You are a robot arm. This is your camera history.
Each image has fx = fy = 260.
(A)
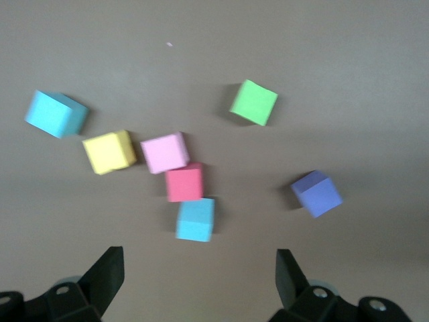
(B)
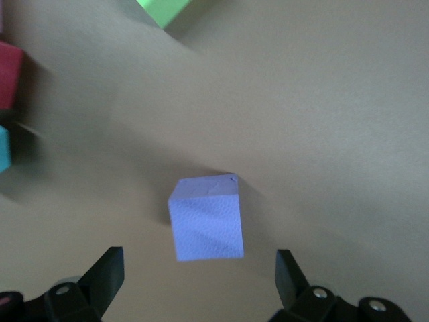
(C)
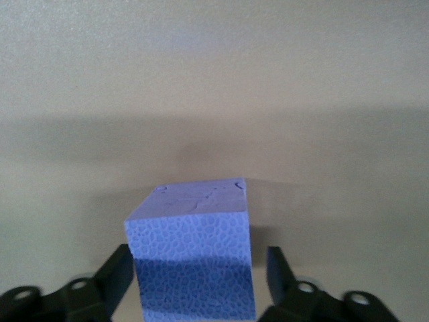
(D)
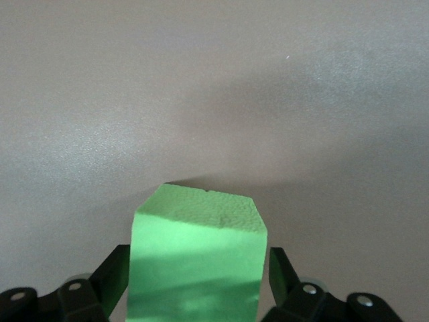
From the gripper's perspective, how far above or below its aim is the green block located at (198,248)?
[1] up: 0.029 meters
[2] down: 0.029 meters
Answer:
1
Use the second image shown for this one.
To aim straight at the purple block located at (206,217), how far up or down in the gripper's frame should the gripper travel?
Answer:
up: 0.014 meters
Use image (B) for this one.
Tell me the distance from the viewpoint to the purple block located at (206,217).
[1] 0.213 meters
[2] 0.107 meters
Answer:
1
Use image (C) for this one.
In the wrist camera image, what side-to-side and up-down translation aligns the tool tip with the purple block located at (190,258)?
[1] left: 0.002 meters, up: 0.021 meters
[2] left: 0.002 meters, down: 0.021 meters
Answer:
1
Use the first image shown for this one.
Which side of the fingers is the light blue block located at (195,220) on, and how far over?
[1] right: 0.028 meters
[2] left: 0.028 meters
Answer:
2
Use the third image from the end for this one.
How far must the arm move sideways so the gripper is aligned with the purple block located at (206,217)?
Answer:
right: 0.002 meters
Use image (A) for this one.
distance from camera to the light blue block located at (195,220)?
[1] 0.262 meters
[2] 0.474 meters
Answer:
2
